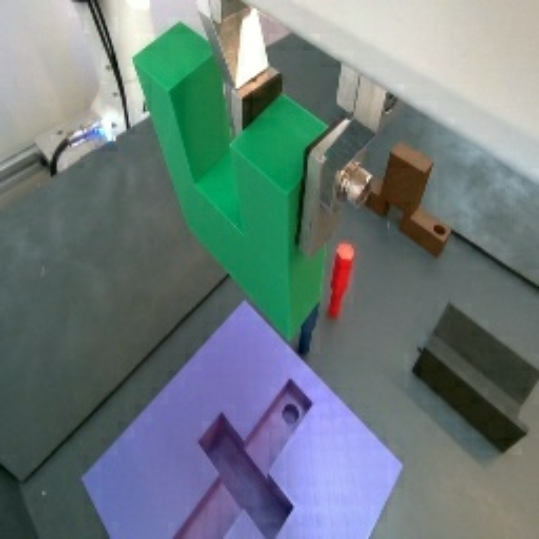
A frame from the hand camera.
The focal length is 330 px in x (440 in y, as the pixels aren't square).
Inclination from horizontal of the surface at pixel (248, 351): 0°
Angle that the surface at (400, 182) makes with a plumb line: 2°
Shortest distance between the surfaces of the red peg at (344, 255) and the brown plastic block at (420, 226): 7.0 inches
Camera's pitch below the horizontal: 49°
